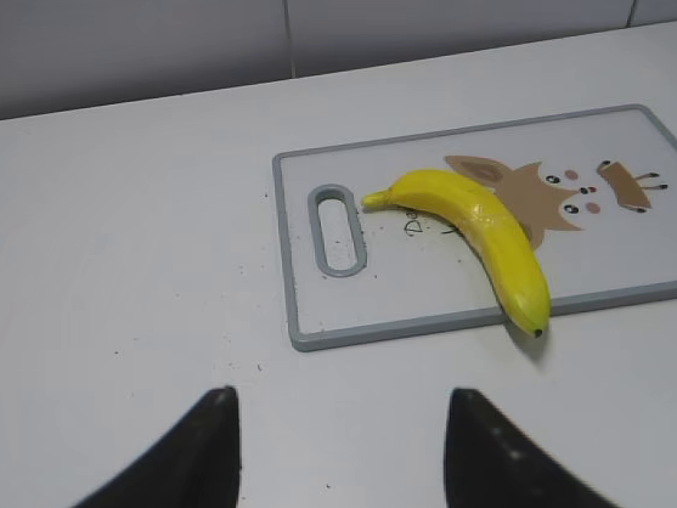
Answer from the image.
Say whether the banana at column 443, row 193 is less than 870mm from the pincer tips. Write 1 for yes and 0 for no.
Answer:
1
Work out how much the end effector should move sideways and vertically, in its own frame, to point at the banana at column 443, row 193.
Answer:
right: 87mm, down: 39mm
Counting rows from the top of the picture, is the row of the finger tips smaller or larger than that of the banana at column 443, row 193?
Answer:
larger
